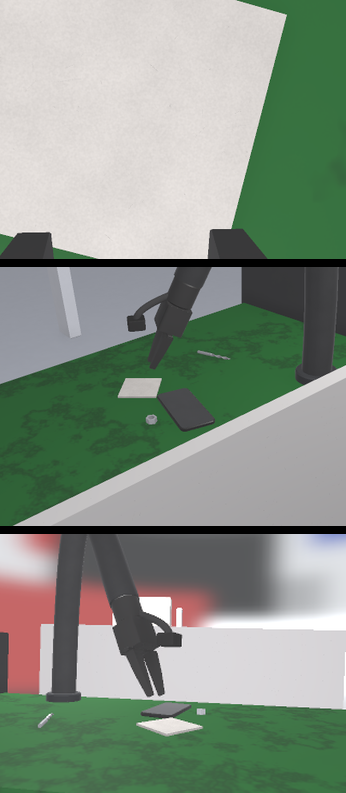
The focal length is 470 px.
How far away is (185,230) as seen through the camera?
5.42 inches

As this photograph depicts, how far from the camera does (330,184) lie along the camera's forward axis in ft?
0.486

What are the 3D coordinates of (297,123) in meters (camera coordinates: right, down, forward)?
(0.038, -0.002, 0.147)

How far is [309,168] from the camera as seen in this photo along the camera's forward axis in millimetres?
147

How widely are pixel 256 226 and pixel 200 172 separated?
25mm

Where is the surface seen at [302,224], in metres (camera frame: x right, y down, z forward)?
(0.039, 0.029, 0.147)

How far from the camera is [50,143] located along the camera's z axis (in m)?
0.133

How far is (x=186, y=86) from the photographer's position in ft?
0.454

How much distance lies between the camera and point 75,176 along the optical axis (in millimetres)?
134

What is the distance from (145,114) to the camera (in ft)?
0.448

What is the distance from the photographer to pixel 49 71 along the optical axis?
0.133 m

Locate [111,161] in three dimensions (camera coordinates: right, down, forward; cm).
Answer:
(-1.8, 0.9, 13.5)

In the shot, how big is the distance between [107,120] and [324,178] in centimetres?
6.9

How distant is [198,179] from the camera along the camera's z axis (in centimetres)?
13.8
